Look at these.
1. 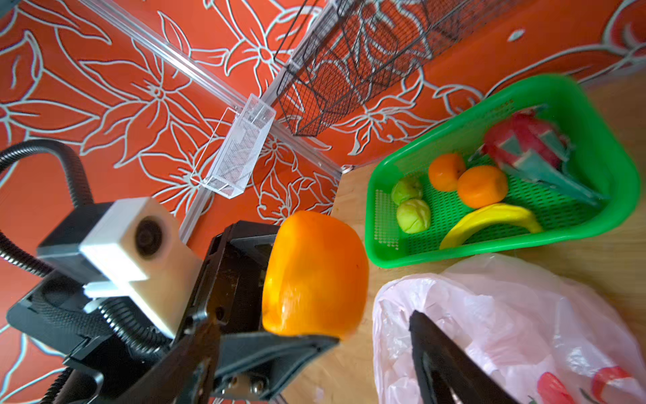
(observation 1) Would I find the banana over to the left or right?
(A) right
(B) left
(A)
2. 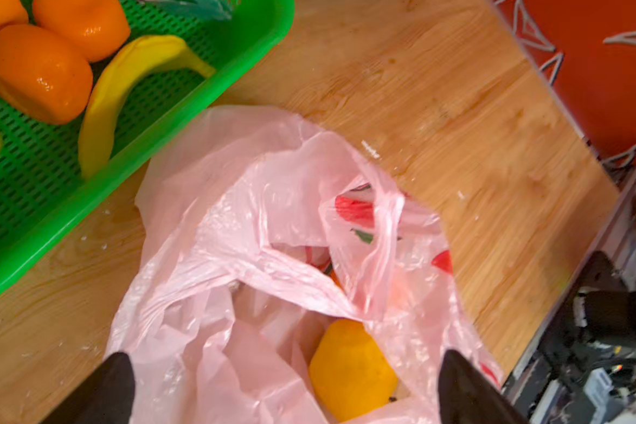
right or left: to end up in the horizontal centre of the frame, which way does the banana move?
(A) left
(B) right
(B)
